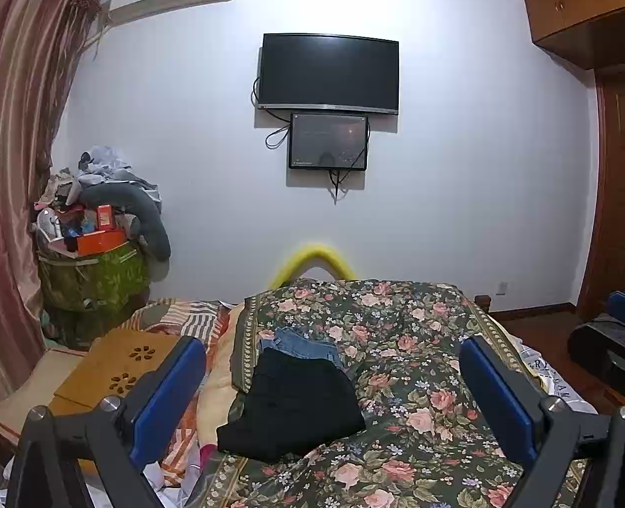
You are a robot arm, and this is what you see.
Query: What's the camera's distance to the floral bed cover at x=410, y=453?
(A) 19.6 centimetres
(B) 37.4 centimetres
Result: (B)
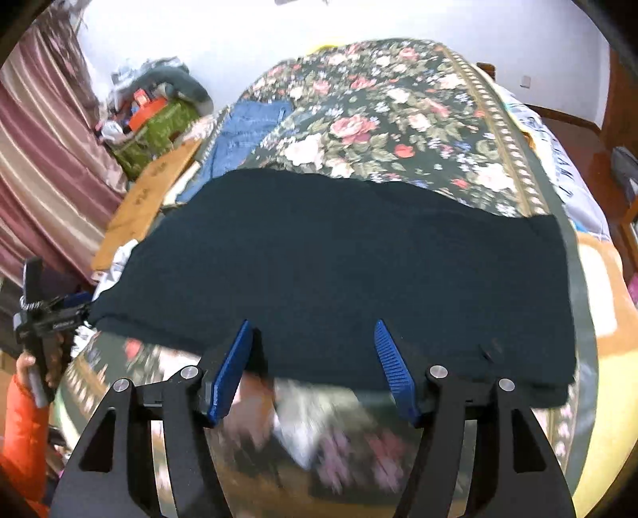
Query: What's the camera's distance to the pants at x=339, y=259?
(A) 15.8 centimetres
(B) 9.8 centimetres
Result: (A)
